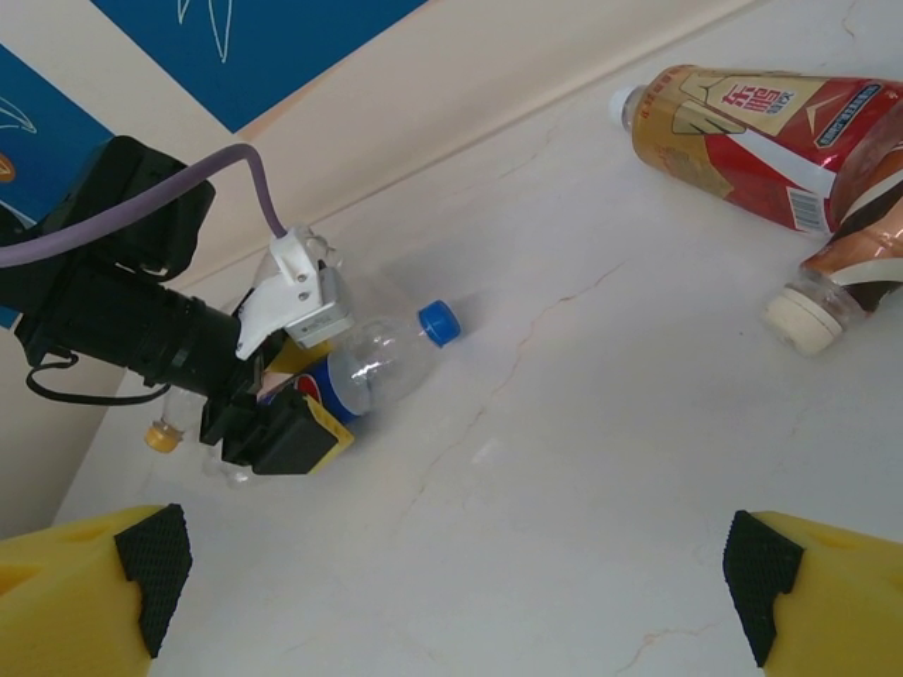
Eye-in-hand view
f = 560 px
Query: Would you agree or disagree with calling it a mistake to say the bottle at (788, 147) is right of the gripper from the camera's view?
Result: disagree
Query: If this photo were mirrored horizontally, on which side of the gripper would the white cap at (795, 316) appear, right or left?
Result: left
